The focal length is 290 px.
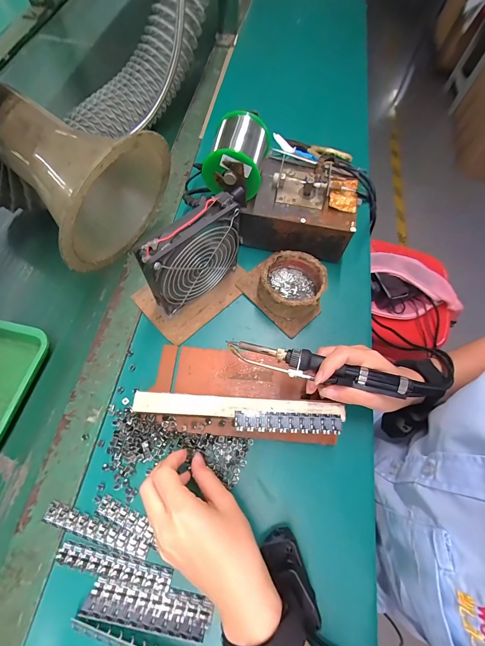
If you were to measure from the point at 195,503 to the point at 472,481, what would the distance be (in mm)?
211

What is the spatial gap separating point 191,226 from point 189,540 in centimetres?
27.0

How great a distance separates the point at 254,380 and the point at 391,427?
0.604ft

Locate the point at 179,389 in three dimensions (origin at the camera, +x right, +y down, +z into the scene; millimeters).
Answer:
(-74, 78, 341)

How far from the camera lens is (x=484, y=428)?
22.8cm

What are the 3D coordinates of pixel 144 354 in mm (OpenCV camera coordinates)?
(-122, 39, 363)

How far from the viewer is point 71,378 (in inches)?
13.98

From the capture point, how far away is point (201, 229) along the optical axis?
11.77 inches

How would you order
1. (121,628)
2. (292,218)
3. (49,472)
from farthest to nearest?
(292,218), (49,472), (121,628)

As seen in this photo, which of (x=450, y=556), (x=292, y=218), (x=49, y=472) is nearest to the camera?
(x=450, y=556)

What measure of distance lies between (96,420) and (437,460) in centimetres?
34.0

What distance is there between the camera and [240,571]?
0.699 ft

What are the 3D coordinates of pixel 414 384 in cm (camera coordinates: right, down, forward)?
(16.8, 6.0, 28.4)

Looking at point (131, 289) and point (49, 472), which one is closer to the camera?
point (49, 472)

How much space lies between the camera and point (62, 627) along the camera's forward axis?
25.6 cm

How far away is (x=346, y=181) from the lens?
15.40 inches

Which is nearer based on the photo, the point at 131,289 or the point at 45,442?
the point at 45,442

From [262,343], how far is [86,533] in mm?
270

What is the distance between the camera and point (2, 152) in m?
0.31

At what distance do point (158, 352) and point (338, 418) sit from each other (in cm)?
22.3

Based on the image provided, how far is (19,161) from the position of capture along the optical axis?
31.5cm

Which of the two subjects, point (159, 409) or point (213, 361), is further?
point (213, 361)

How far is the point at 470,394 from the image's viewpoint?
26.4 cm
